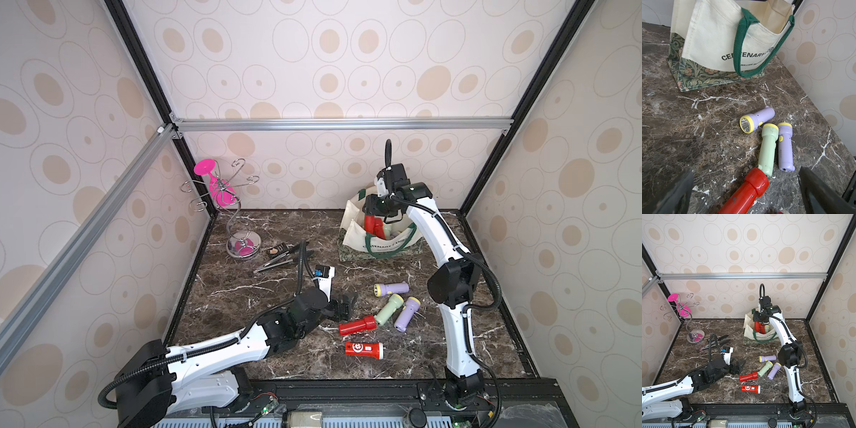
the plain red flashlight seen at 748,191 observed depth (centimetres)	22.5
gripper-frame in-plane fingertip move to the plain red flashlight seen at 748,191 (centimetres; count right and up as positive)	(0.5, -14.5)
